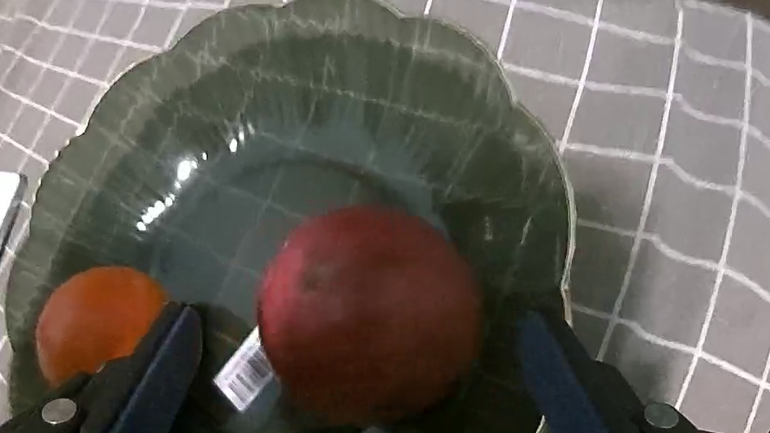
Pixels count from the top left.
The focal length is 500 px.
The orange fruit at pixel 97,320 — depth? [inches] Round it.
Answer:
7 inches
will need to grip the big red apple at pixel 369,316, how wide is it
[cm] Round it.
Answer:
7 centimeters
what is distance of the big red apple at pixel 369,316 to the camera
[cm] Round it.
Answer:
13 centimeters
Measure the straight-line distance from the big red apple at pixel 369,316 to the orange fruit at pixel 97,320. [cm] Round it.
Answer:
11 centimeters
